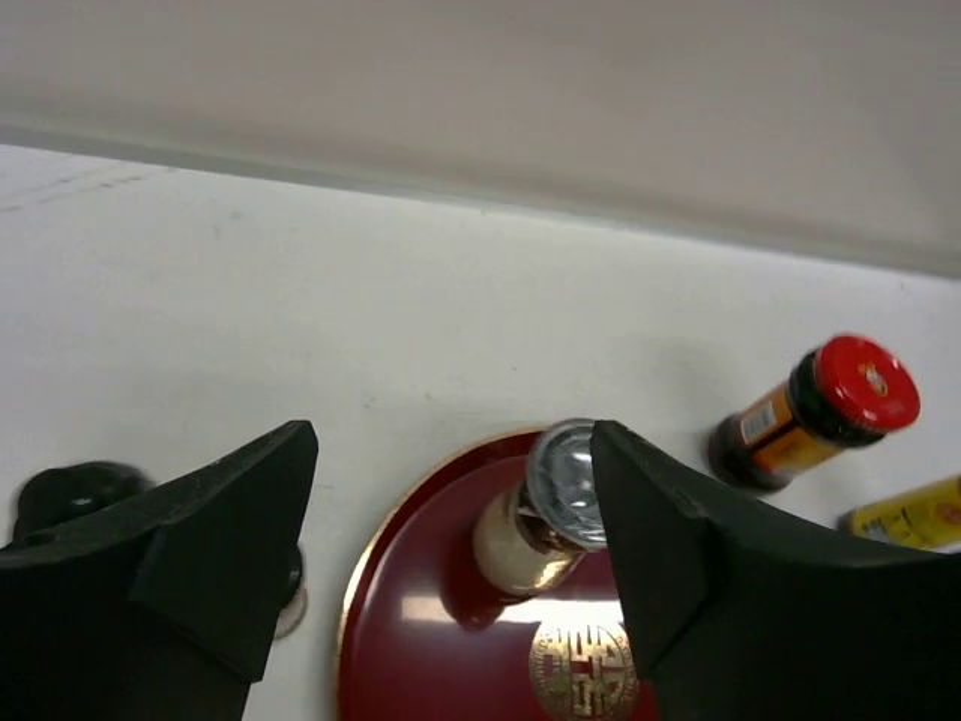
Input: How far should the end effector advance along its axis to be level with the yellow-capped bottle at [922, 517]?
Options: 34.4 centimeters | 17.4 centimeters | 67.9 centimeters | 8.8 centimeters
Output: 8.8 centimeters
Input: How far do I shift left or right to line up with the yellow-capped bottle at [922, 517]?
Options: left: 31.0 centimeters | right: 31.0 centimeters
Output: right: 31.0 centimeters
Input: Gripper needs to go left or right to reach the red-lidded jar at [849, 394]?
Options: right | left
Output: right
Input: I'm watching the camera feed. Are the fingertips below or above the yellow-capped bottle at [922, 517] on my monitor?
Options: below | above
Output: above
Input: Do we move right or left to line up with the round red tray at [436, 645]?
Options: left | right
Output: left
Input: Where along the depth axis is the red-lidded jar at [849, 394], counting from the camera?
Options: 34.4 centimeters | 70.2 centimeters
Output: 34.4 centimeters
